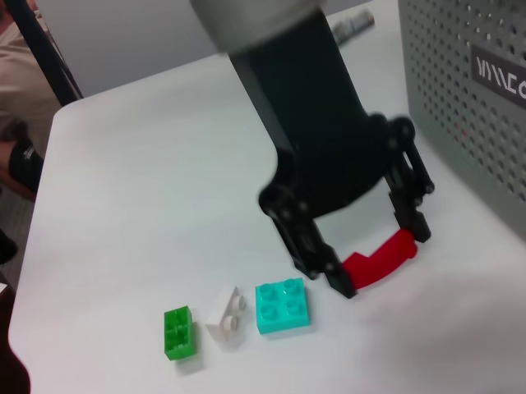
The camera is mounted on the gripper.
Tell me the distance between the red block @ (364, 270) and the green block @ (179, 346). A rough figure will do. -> About 5 in apart.
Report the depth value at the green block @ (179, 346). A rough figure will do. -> Depth: 12 in.
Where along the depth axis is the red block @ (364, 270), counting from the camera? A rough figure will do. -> The red block @ (364, 270) sits about 11 in away.
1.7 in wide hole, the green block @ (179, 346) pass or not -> yes
